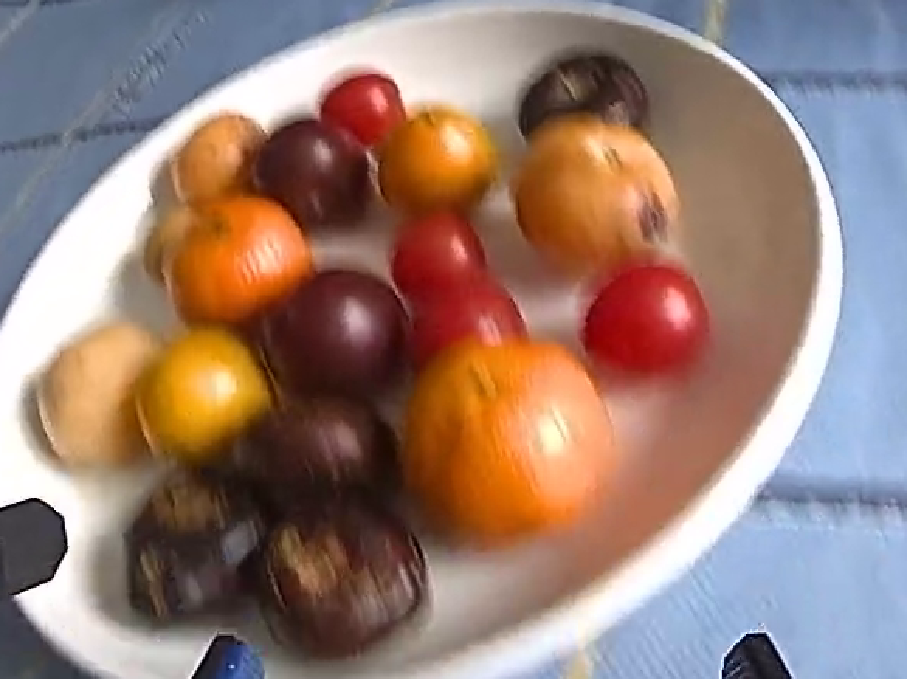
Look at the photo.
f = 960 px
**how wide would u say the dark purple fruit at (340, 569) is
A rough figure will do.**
4cm.

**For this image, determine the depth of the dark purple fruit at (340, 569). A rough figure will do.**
21cm.

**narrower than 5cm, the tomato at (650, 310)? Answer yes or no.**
Yes.

